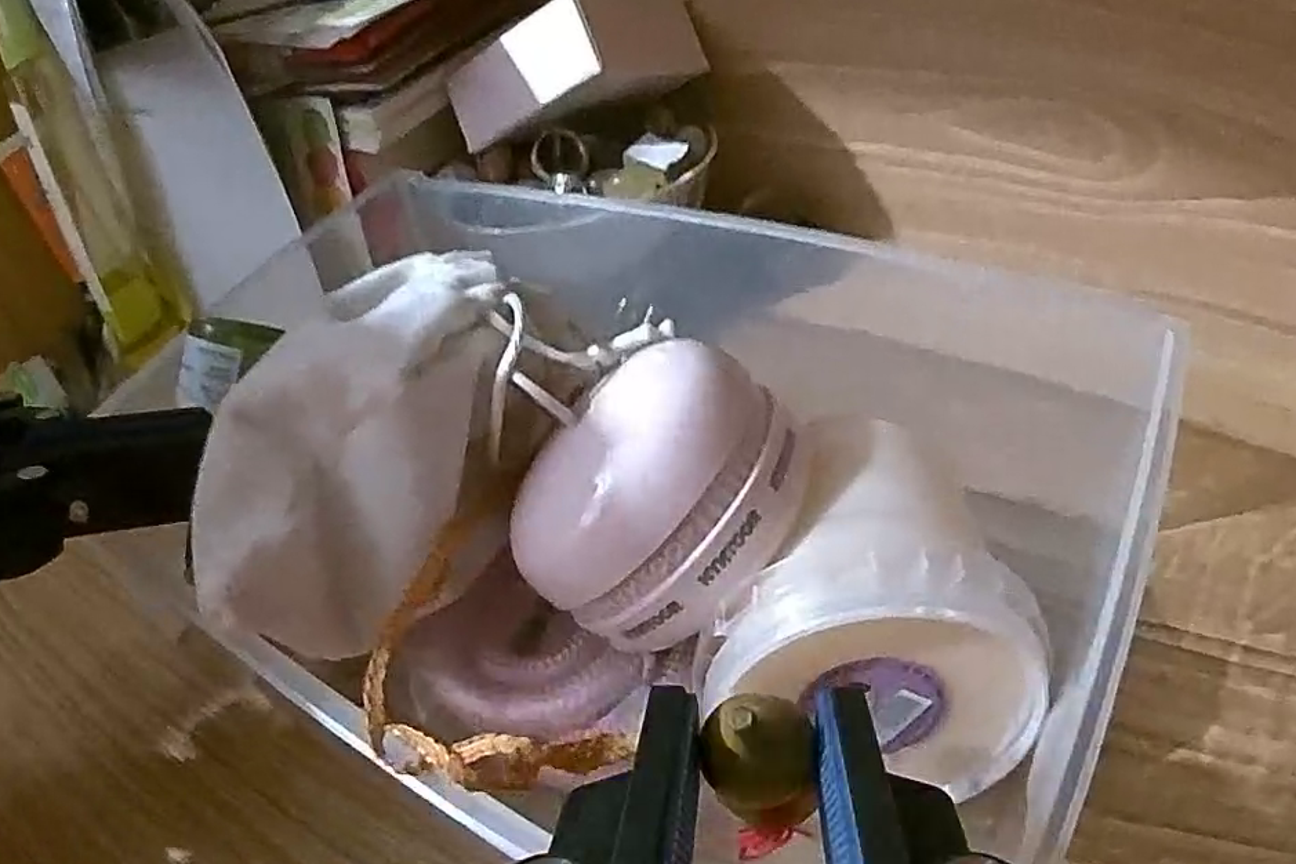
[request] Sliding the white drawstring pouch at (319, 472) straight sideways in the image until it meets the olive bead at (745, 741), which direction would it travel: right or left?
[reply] Right
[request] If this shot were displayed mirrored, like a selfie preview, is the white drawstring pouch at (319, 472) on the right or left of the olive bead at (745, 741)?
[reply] Right
